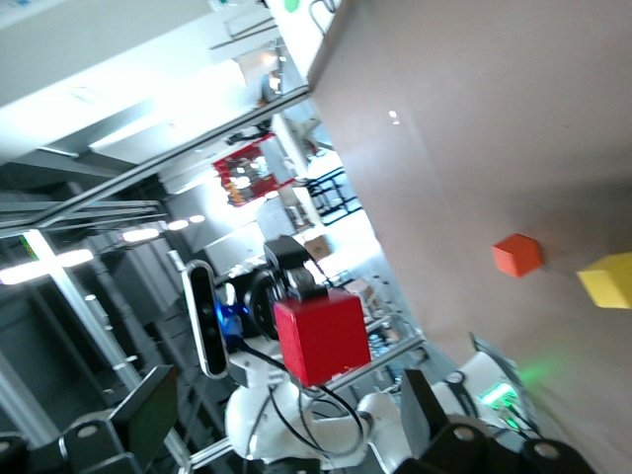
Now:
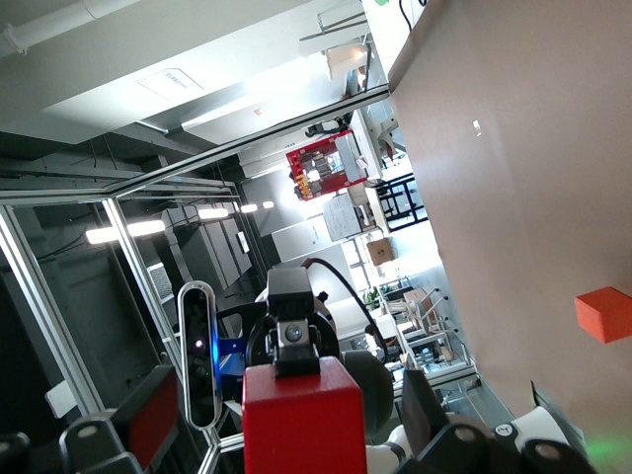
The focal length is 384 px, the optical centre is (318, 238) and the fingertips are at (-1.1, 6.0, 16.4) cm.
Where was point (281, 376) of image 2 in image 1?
[304, 299]
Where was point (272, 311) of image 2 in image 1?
[279, 265]
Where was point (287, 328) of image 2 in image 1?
[296, 272]
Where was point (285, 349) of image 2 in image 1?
[298, 286]
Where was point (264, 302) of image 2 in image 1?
[250, 272]
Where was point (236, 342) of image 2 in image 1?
[232, 307]
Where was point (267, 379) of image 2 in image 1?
[292, 304]
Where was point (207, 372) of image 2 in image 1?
[216, 331]
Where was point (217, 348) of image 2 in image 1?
[221, 312]
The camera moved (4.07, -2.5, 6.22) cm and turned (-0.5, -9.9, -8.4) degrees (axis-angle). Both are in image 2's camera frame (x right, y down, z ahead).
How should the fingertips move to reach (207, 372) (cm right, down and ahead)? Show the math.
In image 1: (216, 331)
Lens distortion: small
Without the rotation = (216, 331) rotated by (0.5, 9.9, 8.4) degrees = (273, 314)
Parallax in x = 273 − 207 = 66 px
Pixels from centre = 273 − 318 = -45 px
Depth = (focal length × move right − pixels from centre × move ahead) / parallax = (384 × 4.07 − (-45) × 6.22) / 66 = (1562.88 − (-279.9)) / 66 = 1842.78 / 66 = 27.9 cm
Right of the camera = (x − centre x) × depth / focal length = (207 − 318) × 27.9 / 384 = -8.1 cm
Down from the camera = (y − centre y) × depth / focal length = (372 − 238) × 27.9 / 384 = 9.7 cm
Offset = (right, down, depth) − fingertips = (-8.1, 9.7, 27.9) − (-1.1, 6.0, 16.4) = (-7.0, 3.7, 11.5) cm
Would closing now pinch that exact spot? no
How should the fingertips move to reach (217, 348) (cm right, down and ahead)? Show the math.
In image 1: (221, 312)
Lens distortion: small
Without the rotation = (221, 312) rotated by (0.5, 9.9, 8.4) degrees = (280, 297)
Parallax in x = 280 − 217 = 63 px
Pixels from centre = 280 − 318 = -38 px
Depth = (focal length × move right − pixels from centre × move ahead) / parallax = (384 × 4.07 − (-38) × 6.22) / 63 = (1562.88 − (-236.36)) / 63 = 1799.24 / 63 = 28.6 cm
Right of the camera = (x − centre x) × depth / focal length = (217 − 318) × 28.6 / 384 = -7.5 cm
Down from the camera = (y − centre y) × depth / focal length = (348 − 238) × 28.6 / 384 = 8.2 cm
Offset = (right, down, depth) − fingertips = (-7.5, 8.2, 28.6) − (-1.1, 6.0, 16.4) = (-6.4, 2.2, 12.2) cm
Would closing now pinch that exact spot? no
